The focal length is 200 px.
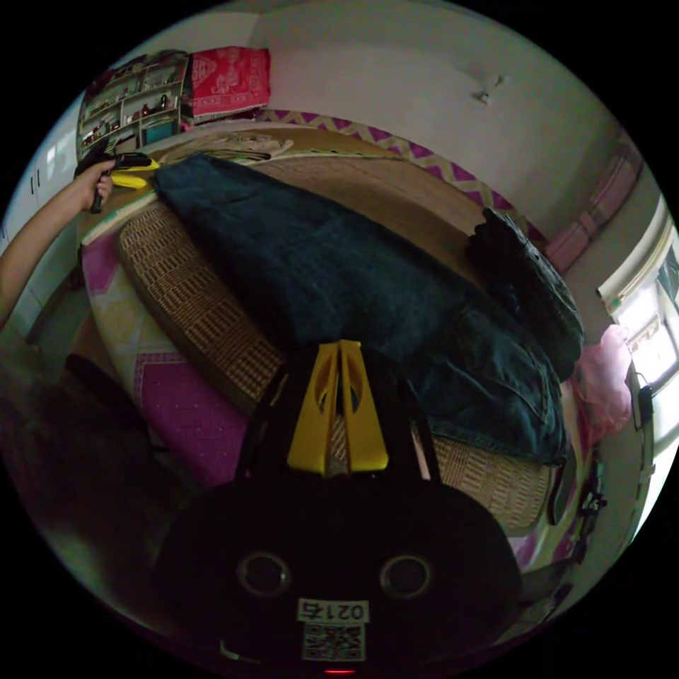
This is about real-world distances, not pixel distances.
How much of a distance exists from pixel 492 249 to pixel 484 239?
1.60 inches

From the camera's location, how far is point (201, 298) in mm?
245

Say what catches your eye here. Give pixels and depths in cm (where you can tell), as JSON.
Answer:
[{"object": "dark garment", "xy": [523, 283]}, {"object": "purple sheet", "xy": [183, 411]}, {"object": "red cloth", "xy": [227, 80]}, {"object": "blue jeans", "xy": [368, 283]}, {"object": "woven mat", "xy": [190, 283], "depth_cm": 24.9}]

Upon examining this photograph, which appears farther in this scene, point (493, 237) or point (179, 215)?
point (493, 237)

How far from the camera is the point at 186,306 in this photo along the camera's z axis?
9.14 inches

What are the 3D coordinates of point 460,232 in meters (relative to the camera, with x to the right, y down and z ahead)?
(0.501, -0.463, 0.662)

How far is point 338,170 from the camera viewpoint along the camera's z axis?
62.3 centimetres

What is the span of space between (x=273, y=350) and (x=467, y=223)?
3.653 ft

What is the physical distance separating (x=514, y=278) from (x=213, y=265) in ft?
2.235

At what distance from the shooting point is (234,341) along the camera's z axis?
0.769ft

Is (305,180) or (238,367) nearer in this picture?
(238,367)

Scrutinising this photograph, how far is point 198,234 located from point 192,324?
210 mm

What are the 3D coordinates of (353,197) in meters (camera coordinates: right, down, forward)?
(0.042, -0.439, 0.505)

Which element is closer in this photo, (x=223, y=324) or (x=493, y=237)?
(x=223, y=324)

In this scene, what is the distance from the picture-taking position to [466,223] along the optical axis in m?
0.778

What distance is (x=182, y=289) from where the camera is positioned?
241mm

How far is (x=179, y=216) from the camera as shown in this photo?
0.306m

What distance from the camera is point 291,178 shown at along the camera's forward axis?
1.578ft
